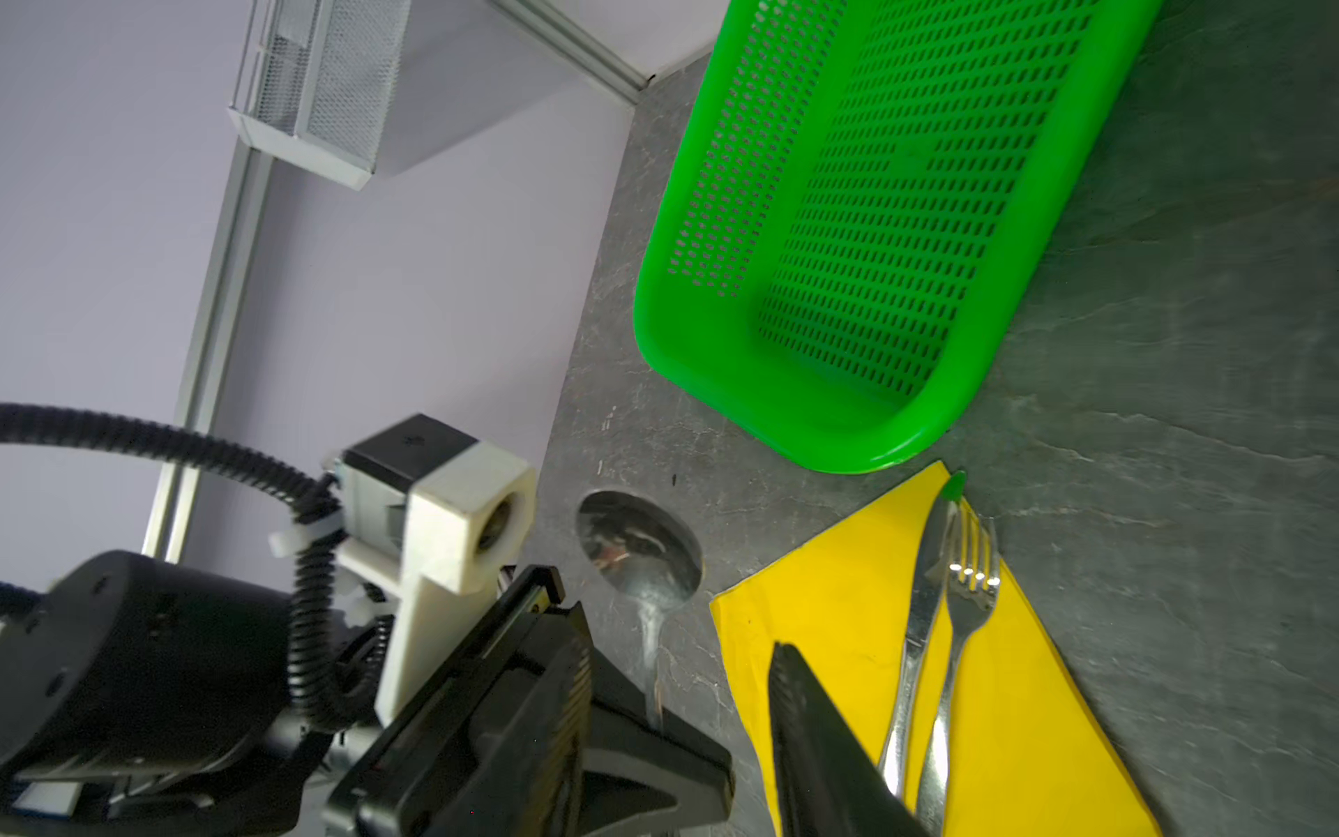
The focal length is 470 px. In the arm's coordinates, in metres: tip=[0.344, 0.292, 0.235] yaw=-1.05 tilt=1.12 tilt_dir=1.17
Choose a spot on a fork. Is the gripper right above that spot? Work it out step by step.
Fork: at (973, 568)
Spot straight below the gripper: (1031, 615)
Offset right in the image: about -0.021 m
Offset up in the image: about 0.021 m
Image right, in the arm's axes = (cos(yaw), sin(yaw)) = (cos(-1.05), sin(-1.05)) = (0.498, -0.867)
Image up, in the arm's axes = (-sin(yaw), cos(yaw)) = (0.867, 0.498)
Move = offset right * image right + offset up * image up = -0.021 * (0.498, -0.867) + 0.021 * (0.867, 0.498) = (0.008, 0.029) m
New position = tip + move = (0.344, 0.292) + (0.008, 0.029) = (0.352, 0.321) m
Length of the move = sqrt(0.008^2 + 0.029^2) = 0.030 m
Lined up (within 0.02 m)? 0.030 >= 0.02, so no
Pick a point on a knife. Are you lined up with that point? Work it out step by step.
Knife: at (927, 582)
Spot straight below the gripper: (1031, 615)
Offset right in the image: about -0.046 m
Offset up in the image: about 0.015 m
Image right, in the arm's axes = (cos(yaw), sin(yaw)) = (cos(-1.05), sin(-1.05)) = (0.498, -0.867)
Image up, in the arm's axes = (-sin(yaw), cos(yaw)) = (0.867, 0.498)
Move = offset right * image right + offset up * image up = -0.046 * (0.498, -0.867) + 0.015 * (0.867, 0.498) = (-0.010, 0.047) m
New position = tip + move = (0.344, 0.292) + (-0.010, 0.047) = (0.334, 0.339) m
Length of the move = sqrt((-0.010)^2 + 0.047^2) = 0.048 m
Lined up (within 0.02 m)? 0.048 >= 0.02, so no
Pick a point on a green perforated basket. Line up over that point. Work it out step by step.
Green perforated basket: at (895, 129)
Spot straight below the gripper: (1031, 615)
Offset right in the image: about -0.015 m
Offset up in the image: about 0.292 m
Image right, in the arm's axes = (cos(yaw), sin(yaw)) = (cos(-1.05), sin(-1.05)) = (0.498, -0.867)
Image up, in the arm's axes = (-sin(yaw), cos(yaw)) = (0.867, 0.498)
Move = offset right * image right + offset up * image up = -0.015 * (0.498, -0.867) + 0.292 * (0.867, 0.498) = (0.246, 0.158) m
New position = tip + move = (0.344, 0.292) + (0.246, 0.158) = (0.590, 0.450) m
Length of the move = sqrt(0.246^2 + 0.158^2) = 0.292 m
Lined up before the move (within 0.02 m)? 0.292 >= 0.02, so no
